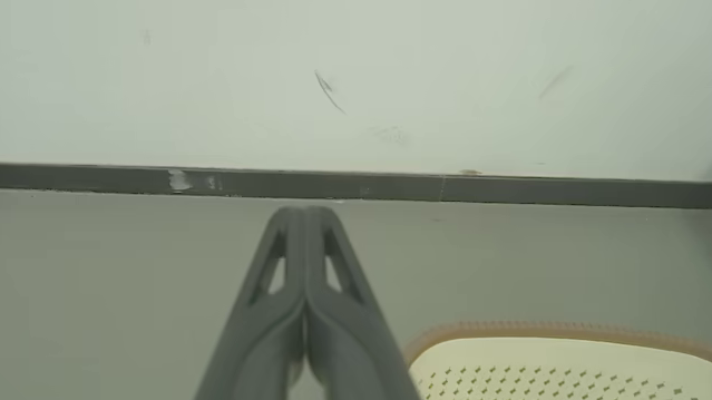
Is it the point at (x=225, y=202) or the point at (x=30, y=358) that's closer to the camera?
the point at (x=30, y=358)

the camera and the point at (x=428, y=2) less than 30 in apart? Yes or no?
yes

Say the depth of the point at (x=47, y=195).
roughly 26.1 in

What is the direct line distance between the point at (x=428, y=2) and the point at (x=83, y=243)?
roughly 18.5 in

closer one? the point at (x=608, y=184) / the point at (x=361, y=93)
the point at (x=361, y=93)

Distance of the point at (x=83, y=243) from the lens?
roughly 24.3 in

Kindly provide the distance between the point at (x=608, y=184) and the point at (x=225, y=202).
roughly 19.0 in

